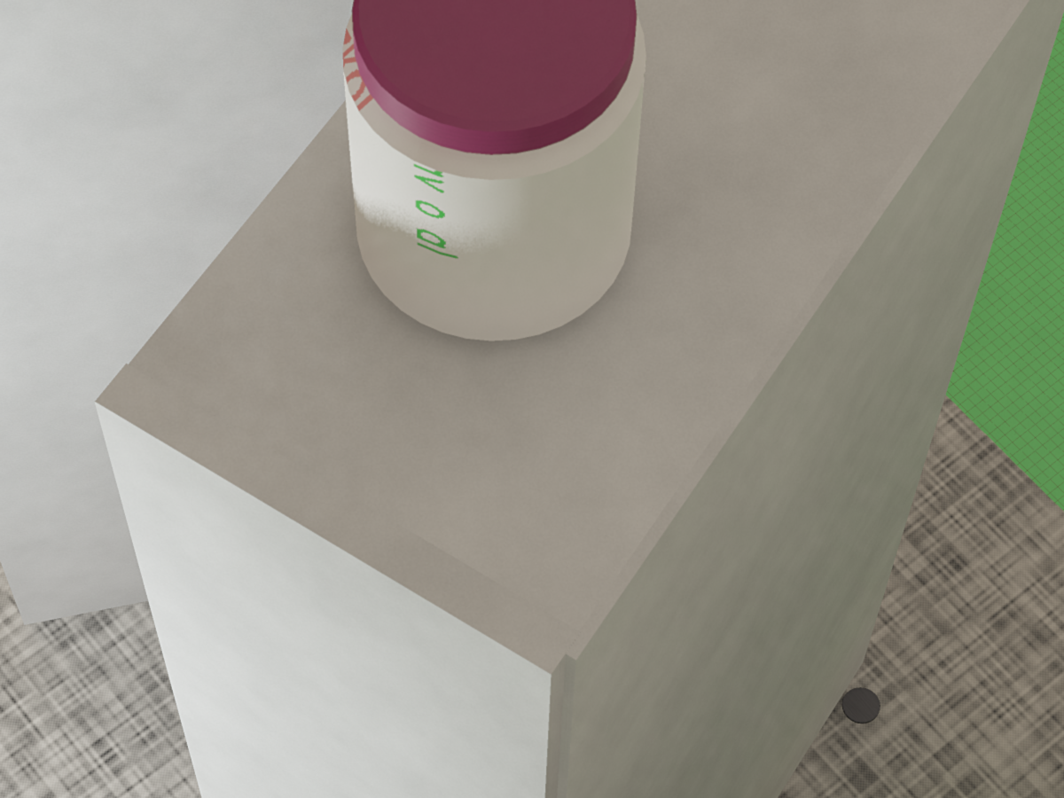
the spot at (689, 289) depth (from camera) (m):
0.82
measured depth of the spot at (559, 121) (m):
0.72
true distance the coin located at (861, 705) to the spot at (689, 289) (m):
0.67
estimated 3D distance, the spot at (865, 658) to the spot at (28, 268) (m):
0.54
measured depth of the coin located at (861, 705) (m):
1.44
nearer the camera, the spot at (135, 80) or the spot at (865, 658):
spot at (135, 80)
